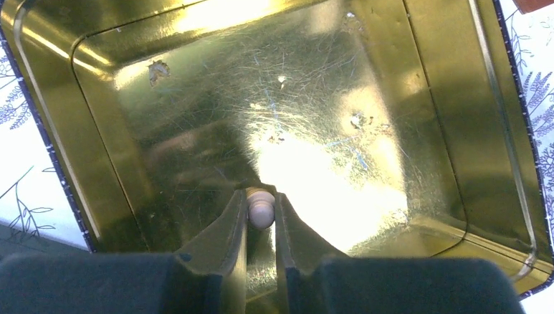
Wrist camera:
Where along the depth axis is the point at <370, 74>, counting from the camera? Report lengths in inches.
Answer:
The camera is 6.6 in from the point at <370, 74>.
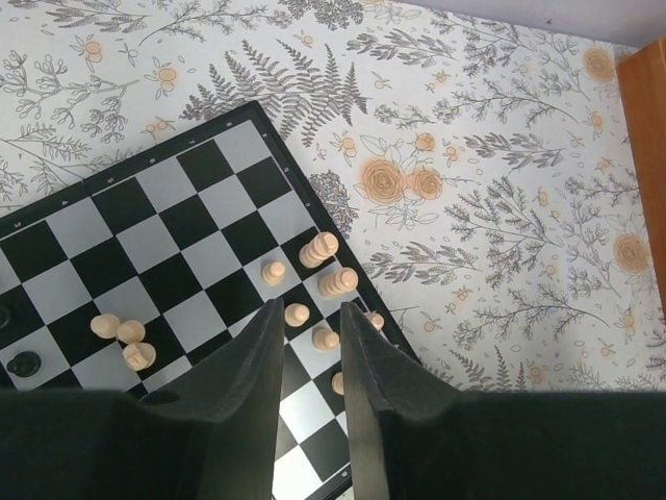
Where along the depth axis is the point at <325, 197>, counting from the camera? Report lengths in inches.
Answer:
The camera is 14.4 in from the point at <325, 197>.
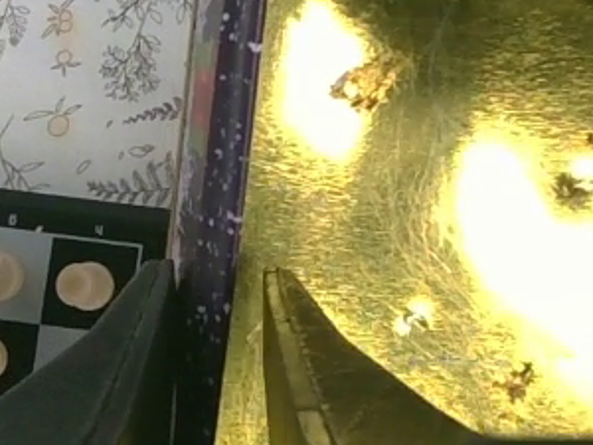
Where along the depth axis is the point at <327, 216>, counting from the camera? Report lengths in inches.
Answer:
The camera is 6.6 in from the point at <327, 216>.
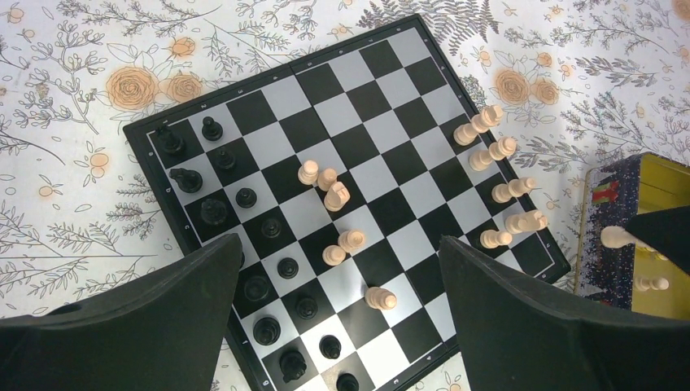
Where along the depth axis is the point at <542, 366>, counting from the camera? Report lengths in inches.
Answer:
The camera is 2.9 in from the point at <542, 366>.
